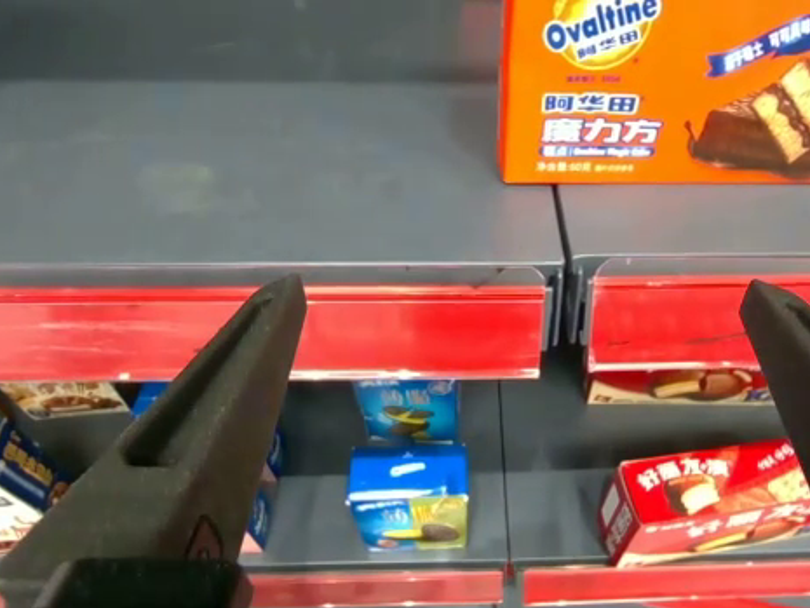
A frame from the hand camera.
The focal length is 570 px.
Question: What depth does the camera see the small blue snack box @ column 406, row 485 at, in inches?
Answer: about 18.1 in

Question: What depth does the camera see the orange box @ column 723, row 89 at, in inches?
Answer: about 8.7 in

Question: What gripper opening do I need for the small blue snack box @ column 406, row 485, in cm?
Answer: about 9.7 cm

